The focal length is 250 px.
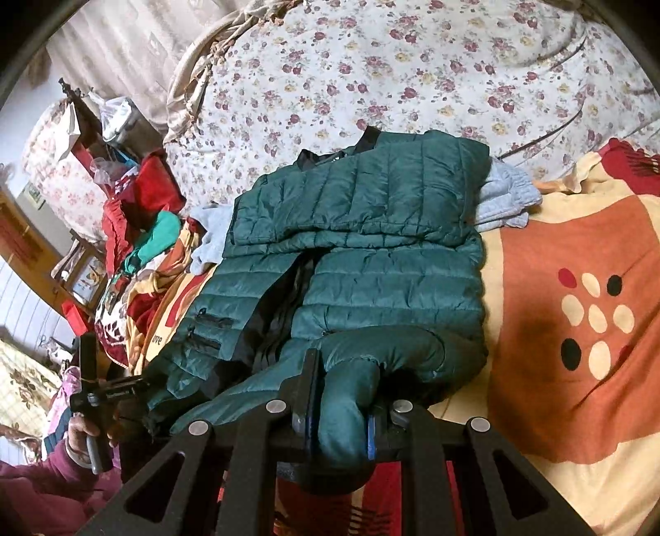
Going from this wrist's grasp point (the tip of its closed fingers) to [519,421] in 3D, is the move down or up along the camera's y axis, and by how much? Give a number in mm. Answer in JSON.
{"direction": "down", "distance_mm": 72}

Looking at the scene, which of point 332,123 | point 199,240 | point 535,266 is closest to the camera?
point 535,266

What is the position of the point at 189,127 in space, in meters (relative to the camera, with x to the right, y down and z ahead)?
(-0.471, -0.545, 0.610)

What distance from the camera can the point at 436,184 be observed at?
269mm

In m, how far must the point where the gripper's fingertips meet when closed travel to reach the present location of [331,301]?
0.155

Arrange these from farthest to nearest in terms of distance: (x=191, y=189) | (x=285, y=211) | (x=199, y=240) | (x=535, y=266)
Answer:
(x=191, y=189), (x=199, y=240), (x=285, y=211), (x=535, y=266)

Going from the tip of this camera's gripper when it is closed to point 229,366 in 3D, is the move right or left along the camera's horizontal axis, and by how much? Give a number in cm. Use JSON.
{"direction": "left", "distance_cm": 12.5}

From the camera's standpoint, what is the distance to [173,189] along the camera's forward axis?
0.792 metres

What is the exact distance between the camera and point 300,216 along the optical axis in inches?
13.38

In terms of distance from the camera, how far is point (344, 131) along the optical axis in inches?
17.29

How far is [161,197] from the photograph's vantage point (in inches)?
29.49

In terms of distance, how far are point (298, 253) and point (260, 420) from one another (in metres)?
0.327

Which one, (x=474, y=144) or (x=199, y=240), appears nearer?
(x=474, y=144)

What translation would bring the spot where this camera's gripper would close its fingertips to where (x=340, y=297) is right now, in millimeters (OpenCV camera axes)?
(8, -31, 150)

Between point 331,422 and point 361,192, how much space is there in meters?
0.304

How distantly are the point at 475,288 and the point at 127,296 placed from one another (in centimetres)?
81.7

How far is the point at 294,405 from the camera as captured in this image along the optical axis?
77 millimetres

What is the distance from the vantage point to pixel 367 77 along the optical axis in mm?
359

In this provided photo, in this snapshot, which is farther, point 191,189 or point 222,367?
point 191,189

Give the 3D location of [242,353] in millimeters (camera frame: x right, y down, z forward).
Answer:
(-108, 73, 287)

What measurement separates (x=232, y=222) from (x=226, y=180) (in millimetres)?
310

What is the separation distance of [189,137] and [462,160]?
836mm

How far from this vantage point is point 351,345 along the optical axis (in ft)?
0.363

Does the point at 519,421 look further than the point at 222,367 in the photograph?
No

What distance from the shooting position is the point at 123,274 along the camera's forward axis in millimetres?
614

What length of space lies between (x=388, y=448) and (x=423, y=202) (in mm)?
270

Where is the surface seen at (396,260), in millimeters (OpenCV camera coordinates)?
(74, -36, 286)
